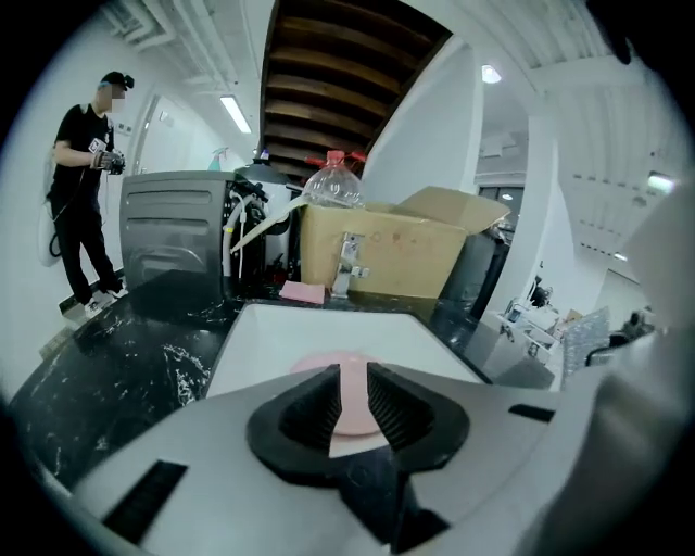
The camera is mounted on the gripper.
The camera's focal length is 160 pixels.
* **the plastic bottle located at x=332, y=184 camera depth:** 514mm
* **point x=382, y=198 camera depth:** 1516mm
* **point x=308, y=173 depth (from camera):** 1994mm
